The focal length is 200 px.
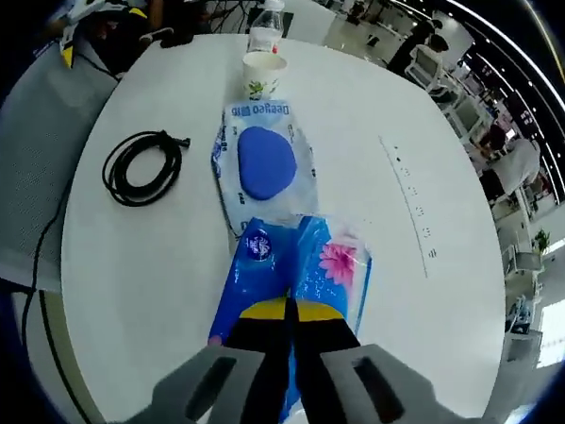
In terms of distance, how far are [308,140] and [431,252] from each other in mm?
298

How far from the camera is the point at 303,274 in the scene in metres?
0.110

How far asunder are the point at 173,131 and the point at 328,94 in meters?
0.322

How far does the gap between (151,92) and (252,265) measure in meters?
0.381

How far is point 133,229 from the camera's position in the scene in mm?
188

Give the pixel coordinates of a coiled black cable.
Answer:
(143,166)

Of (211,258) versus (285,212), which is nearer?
(211,258)

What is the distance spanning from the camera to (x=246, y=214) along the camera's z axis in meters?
0.222

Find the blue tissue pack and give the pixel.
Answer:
(292, 282)

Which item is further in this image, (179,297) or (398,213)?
(398,213)

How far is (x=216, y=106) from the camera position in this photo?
286mm

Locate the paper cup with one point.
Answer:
[263, 76]

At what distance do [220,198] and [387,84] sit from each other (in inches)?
26.67

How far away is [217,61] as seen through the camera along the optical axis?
344 mm

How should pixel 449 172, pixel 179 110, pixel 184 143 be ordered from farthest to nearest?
pixel 449 172, pixel 179 110, pixel 184 143

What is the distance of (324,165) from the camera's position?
0.289 meters

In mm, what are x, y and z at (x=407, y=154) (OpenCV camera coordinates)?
(275, -129, 368)

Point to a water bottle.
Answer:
[267, 27]

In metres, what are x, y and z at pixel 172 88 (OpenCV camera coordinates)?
(-0.213, -0.234, 0.284)

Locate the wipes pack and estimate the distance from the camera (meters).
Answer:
[262,167], 0.247 meters

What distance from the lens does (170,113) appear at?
260mm

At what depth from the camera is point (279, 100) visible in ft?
0.923
